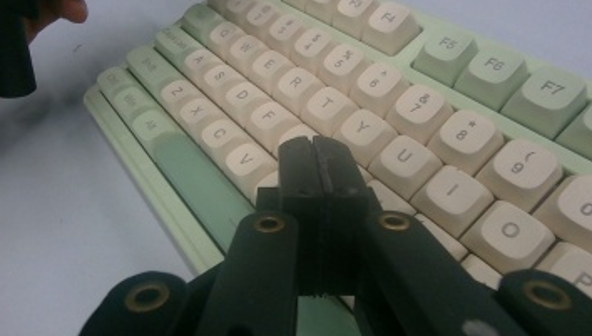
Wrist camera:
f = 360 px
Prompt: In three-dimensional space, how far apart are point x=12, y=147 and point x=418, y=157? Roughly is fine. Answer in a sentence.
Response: The vector from point x=12, y=147 to point x=418, y=157 has a length of 9 inches.

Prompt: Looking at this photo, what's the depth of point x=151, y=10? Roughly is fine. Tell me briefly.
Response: The distance from the camera to point x=151, y=10 is 10 inches.

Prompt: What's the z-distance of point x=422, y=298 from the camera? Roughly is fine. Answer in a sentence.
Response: Relative to the camera, point x=422, y=298 sits at a depth of 2 inches.

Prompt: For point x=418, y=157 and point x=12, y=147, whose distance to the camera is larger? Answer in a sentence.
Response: Ranking point x=418, y=157 and point x=12, y=147 by depth, the farther comes out as point x=12, y=147.

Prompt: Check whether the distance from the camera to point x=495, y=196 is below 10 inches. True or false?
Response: True.

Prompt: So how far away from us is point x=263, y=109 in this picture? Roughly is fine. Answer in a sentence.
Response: The distance from the camera to point x=263, y=109 comes out to 6 inches.

